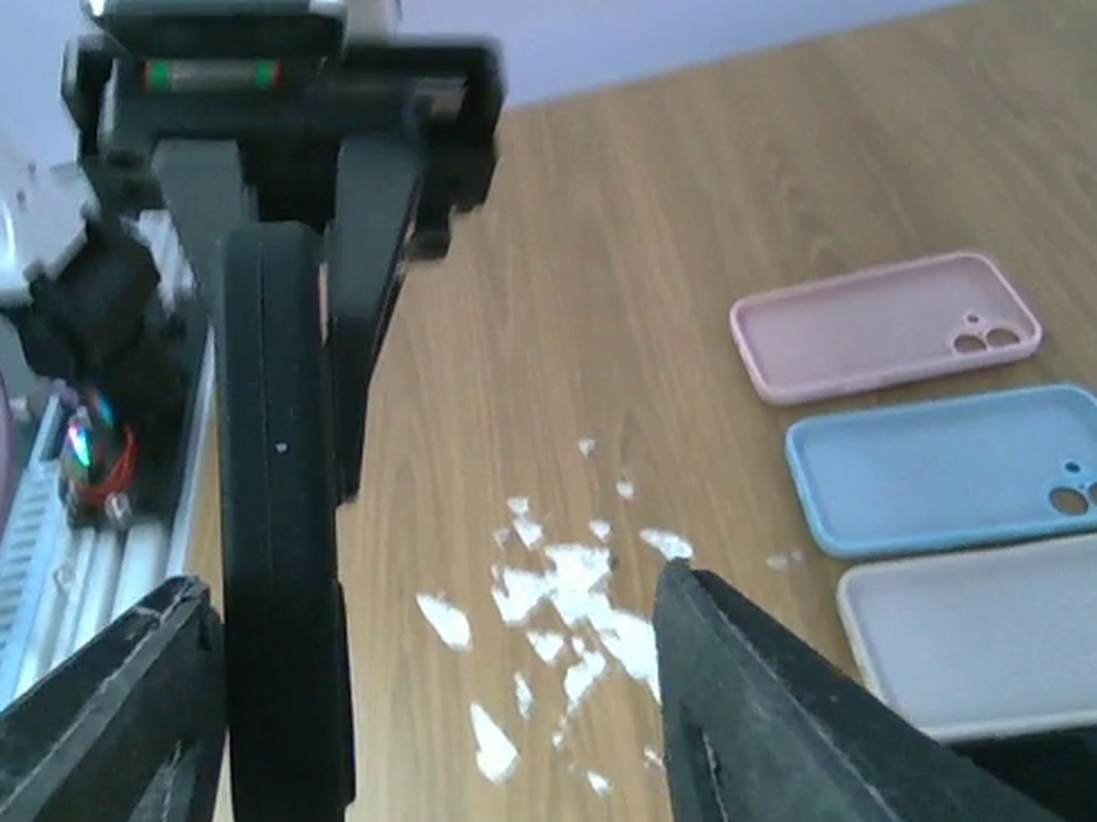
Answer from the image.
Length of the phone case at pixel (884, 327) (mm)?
Roughly 156 mm
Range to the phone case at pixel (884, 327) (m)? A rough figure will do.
Roughly 0.50 m
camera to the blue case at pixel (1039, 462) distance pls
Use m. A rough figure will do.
Roughly 0.43 m
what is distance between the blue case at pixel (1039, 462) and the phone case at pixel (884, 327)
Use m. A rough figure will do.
Roughly 0.11 m
